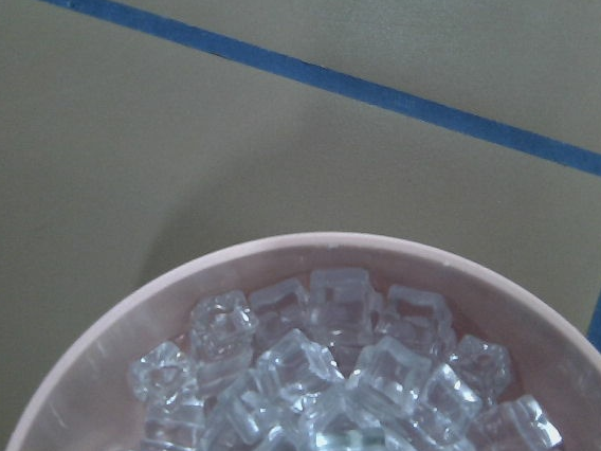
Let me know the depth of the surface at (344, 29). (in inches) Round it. Around 9 inches.
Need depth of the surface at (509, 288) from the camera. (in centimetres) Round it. Around 13 centimetres.
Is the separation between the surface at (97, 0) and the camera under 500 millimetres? Yes.
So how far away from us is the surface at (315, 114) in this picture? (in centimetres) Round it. Around 23 centimetres.
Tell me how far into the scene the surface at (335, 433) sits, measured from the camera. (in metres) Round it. Around 0.15 metres.
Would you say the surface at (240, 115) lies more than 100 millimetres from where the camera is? Yes.
